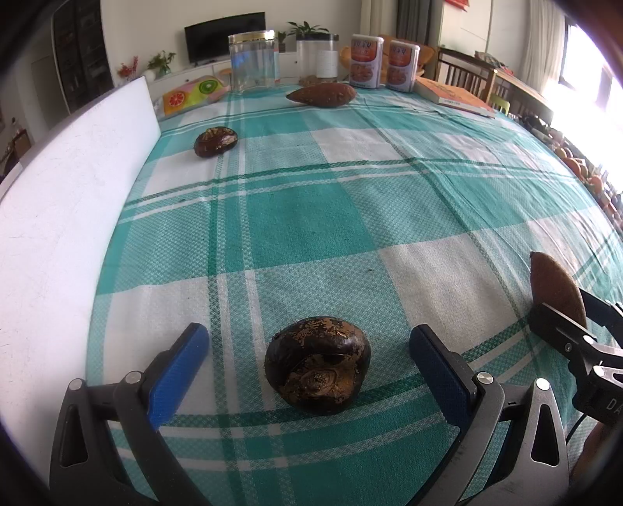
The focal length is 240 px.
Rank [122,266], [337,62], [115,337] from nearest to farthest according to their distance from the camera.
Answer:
[115,337] < [122,266] < [337,62]

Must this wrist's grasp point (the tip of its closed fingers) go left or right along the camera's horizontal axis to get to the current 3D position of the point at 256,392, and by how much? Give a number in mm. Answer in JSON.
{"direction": "left", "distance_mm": 23}

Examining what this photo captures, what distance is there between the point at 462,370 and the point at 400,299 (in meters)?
0.059

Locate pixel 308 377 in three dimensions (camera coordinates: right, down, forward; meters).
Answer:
(0.000, 0.043, 0.079)

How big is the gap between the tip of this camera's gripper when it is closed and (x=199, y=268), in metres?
0.071

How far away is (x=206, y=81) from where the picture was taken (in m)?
0.316

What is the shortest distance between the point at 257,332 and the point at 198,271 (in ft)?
0.176

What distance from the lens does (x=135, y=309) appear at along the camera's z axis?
116 mm

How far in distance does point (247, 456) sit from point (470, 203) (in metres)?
0.237

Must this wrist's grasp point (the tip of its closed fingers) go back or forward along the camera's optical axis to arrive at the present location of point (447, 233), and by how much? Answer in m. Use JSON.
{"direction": "forward", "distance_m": 0.020}

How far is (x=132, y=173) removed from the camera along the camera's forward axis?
0.192 meters

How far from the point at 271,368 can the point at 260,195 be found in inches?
5.03

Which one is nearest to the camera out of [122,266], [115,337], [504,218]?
[115,337]

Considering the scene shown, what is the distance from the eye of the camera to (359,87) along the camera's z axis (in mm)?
389

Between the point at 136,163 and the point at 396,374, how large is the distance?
11.76 inches

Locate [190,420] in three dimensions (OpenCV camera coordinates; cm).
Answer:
(-5.5, 7.6, 8.3)

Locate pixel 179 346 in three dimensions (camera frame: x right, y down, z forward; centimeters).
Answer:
(-5.3, 3.7, 8.5)

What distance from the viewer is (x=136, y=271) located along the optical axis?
0.132 meters

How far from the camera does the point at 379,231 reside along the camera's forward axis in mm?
151

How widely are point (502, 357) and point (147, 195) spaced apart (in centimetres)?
29.7

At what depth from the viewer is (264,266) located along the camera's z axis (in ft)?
0.444

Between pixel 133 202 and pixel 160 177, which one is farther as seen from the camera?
pixel 160 177

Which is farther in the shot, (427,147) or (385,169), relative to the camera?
(427,147)

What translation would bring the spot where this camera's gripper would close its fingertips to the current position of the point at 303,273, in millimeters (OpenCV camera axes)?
(-2, -26, 2)

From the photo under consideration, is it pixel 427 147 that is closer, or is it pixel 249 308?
pixel 249 308

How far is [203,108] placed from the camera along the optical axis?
0.321 m

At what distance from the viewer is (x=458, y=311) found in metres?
0.115
